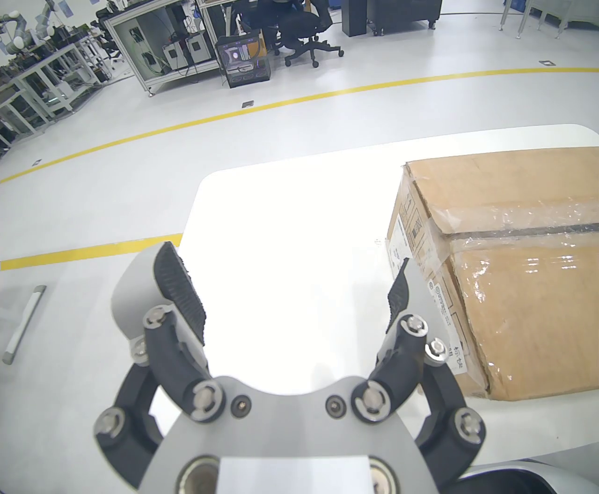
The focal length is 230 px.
The picture puts the spot at pixel (344, 168) at a depth of 20 in.
The picture puts the spot at pixel (56, 331) at a depth of 44 in.
The picture puts the spot at pixel (63, 397) at a depth of 36 in.
The picture puts the spot at pixel (420, 173) at a depth of 10 in.
The picture puts the spot at pixel (409, 406) at a depth of 10 in.
The picture puts the spot at pixel (445, 21) at a depth of 104 in.
